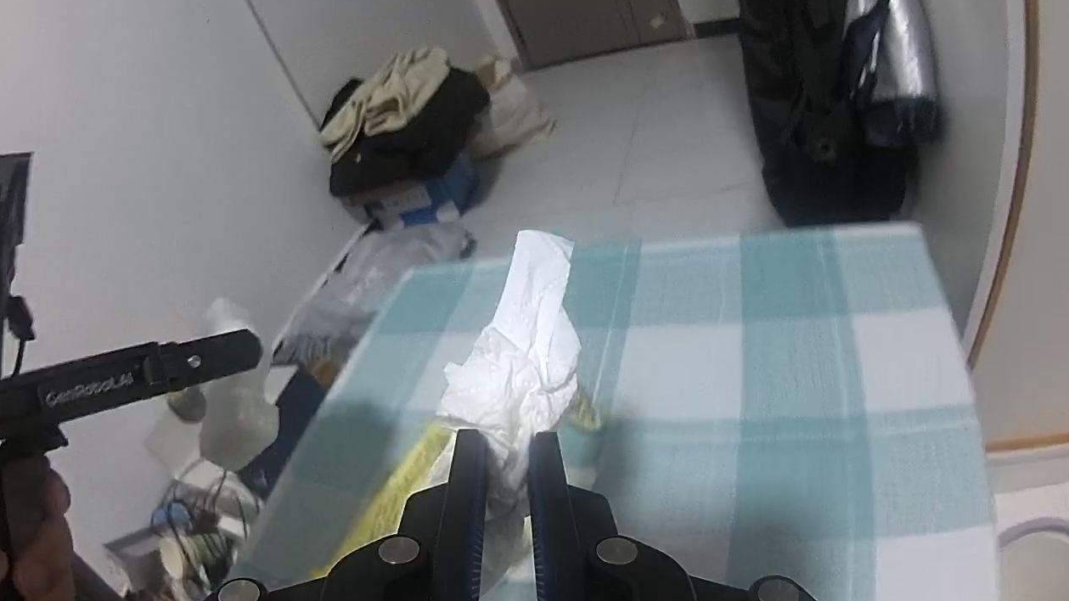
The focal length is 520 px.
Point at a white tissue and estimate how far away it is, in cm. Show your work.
Position in the image: (511, 391)
Edges: (471, 352), (573, 397)
Span in the image = √((573 − 471)² + (397 − 352)²) = 111 px
True span ≈ 2.8 cm
Depth = focal length × true span ÷ span in the image = 520 × 2.8 ÷ 111 = 13.1 cm
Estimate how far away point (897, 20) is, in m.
0.261
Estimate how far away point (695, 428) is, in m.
0.252
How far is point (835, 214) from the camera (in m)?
0.431
